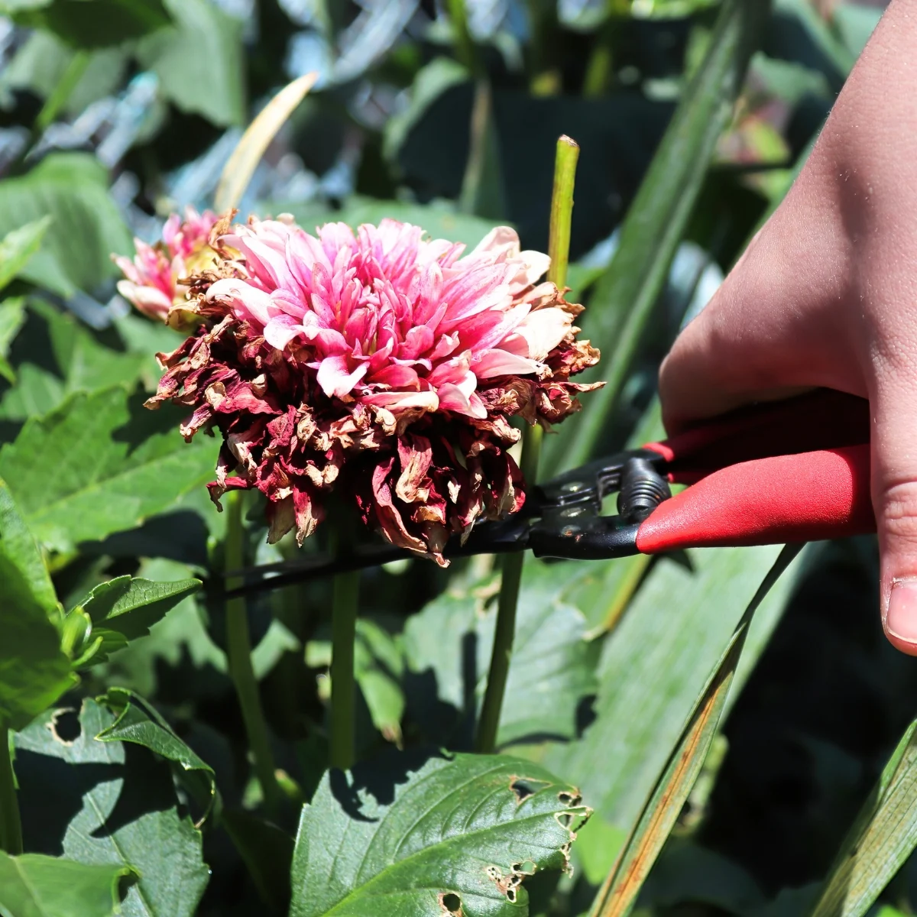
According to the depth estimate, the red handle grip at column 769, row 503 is 30.8 centimeters from the camera.
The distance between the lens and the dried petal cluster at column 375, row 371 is 30.0 centimeters.
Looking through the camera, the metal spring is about 33.9 centimeters away.
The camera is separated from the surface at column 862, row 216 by 29.4 centimeters.
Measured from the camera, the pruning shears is 31.3 centimeters away.
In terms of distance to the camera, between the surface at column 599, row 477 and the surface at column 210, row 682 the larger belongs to the surface at column 210, row 682.
